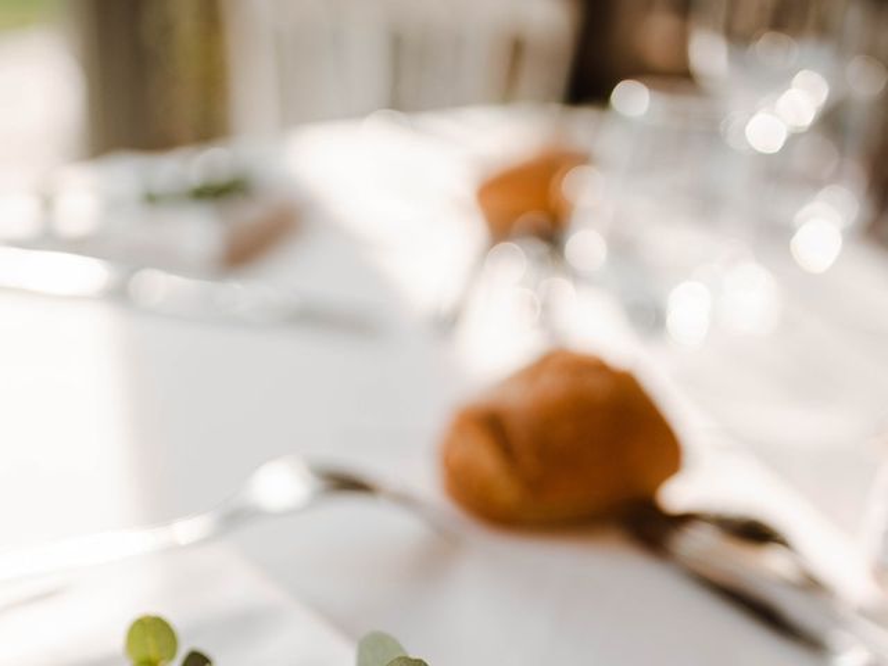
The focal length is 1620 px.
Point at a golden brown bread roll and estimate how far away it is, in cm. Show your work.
Location: (559, 443)
Endpoints: (443, 462), (670, 429)
Size in pixels = sqrt((670 - 443)^2 + (462 - 429)^2) = 229 px
Physical size ≈ 7.8 cm
Depth = focal length * physical size / size in pixels = 1620 * 7.8 / 229 = 55.2 cm
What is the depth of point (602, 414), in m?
0.551
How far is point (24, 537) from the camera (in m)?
0.523
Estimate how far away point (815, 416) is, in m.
0.675
